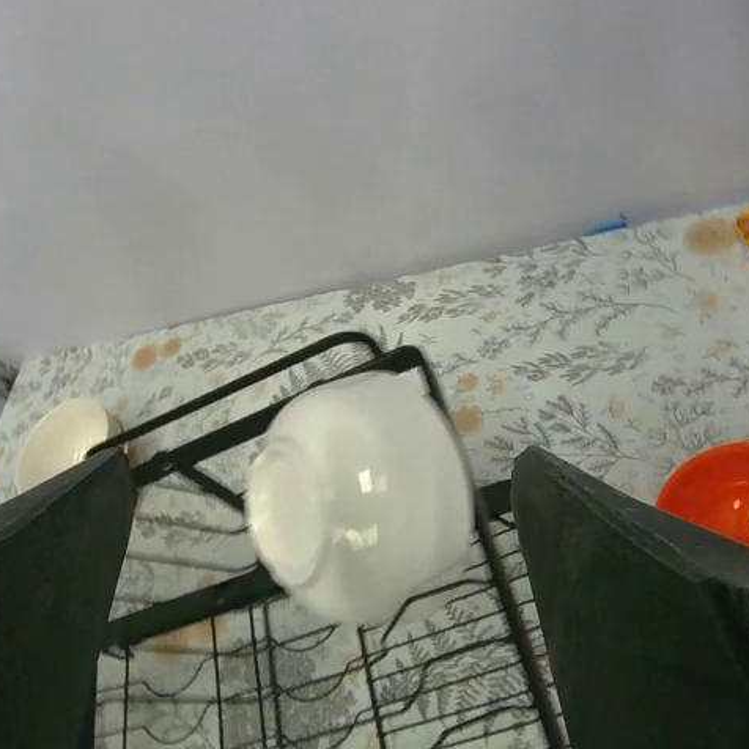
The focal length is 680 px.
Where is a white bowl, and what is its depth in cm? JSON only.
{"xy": [357, 505], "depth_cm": 25.0}
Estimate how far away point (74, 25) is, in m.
0.512
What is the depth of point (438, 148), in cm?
57.1
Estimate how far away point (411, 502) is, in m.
0.250
